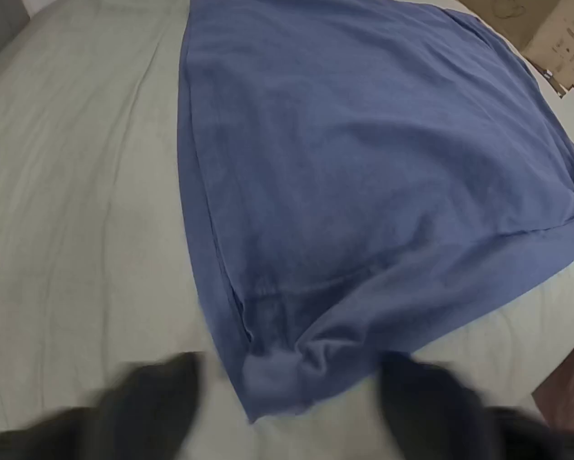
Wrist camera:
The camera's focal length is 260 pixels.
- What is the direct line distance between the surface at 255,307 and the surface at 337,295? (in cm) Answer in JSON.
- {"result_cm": 4.5}
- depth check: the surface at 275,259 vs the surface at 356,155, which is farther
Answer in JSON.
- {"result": "surface at 356,155"}
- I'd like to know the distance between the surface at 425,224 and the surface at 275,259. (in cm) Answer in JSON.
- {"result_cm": 10.2}
